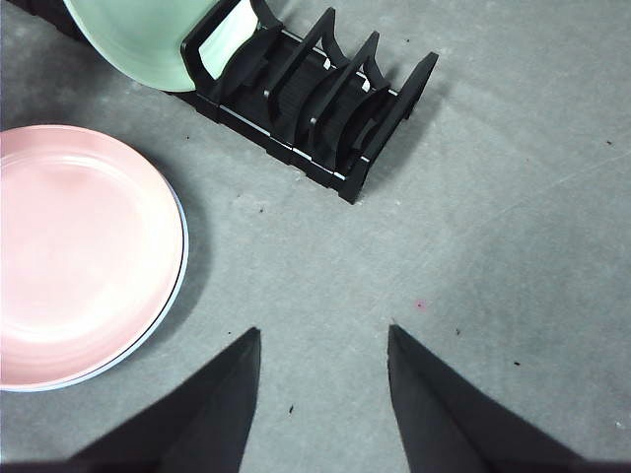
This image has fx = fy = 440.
Q: Find the pink plate. Give the pixel, then the depth in mm.
A: (80, 256), 359 mm
Q: Range to the spot at pixel (64, 257), in mm? No need to be exact.
A: roughly 358 mm
Q: What distance is there between the spot at pixel (447, 189) and the spot at pixel (105, 380), in mm? No need to be exact.
A: roughly 326 mm
